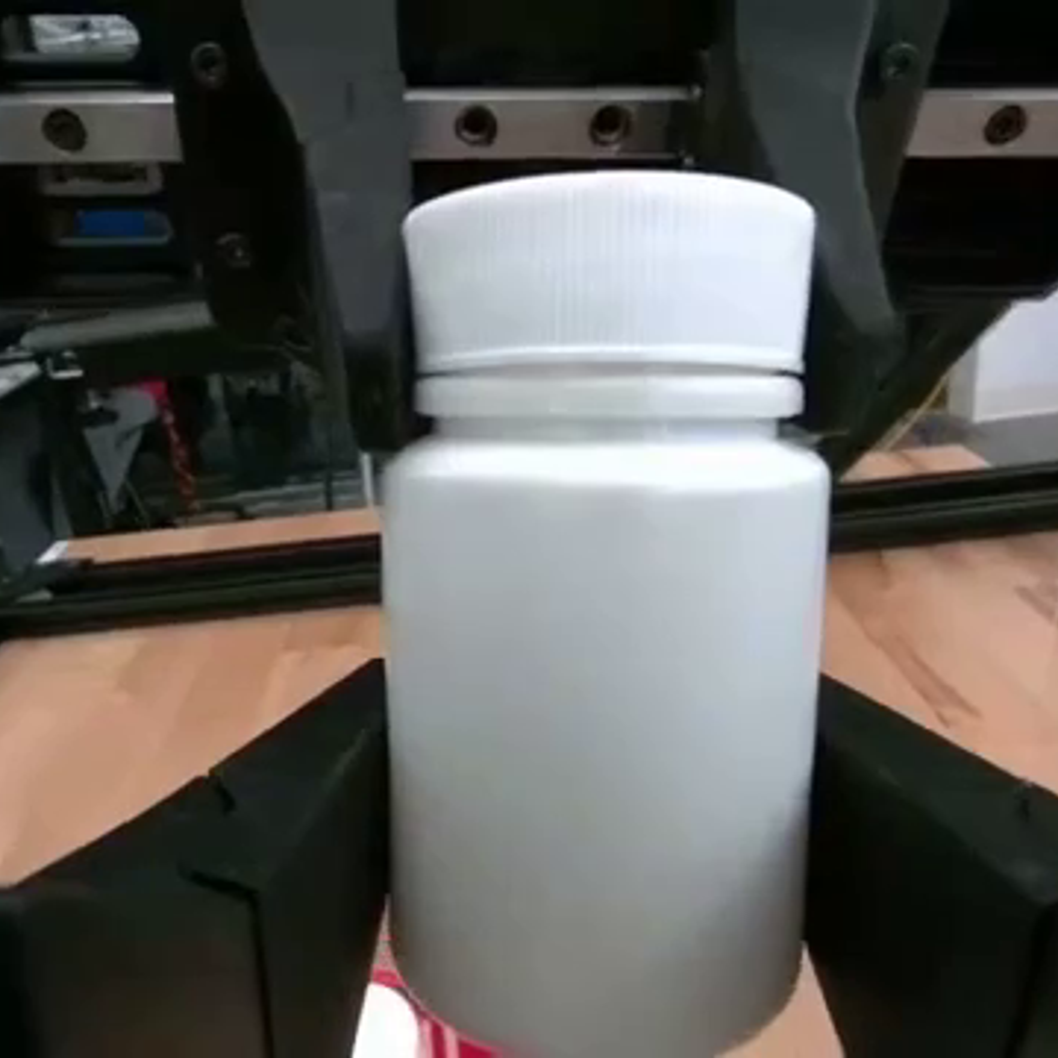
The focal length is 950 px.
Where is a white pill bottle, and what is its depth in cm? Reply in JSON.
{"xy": [603, 498], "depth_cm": 7.3}
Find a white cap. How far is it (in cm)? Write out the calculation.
Position in the image: (583, 265)
Opposite edges: (409, 271), (809, 271)
Size in pixels = 809 - 409 = 400 px
Real size ≈ 3.4 cm
Depth = focal length * real size / size in pixels = 950 * 3.4 / 400 = 8.1 cm
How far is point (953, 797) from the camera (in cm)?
7.0
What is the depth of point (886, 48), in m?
0.12
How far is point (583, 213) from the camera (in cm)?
7.4
